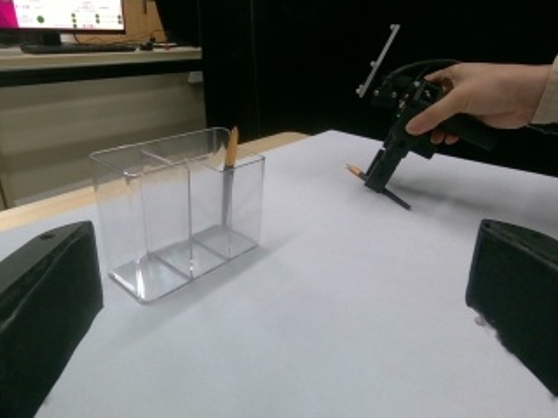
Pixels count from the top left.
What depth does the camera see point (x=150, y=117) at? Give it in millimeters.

1735 mm

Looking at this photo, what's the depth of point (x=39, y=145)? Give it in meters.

1.357 m

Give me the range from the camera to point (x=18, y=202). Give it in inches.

53.4 in

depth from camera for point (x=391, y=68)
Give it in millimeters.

1336 mm

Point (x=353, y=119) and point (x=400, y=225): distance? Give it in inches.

45.1 in

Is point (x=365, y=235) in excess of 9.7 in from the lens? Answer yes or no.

yes

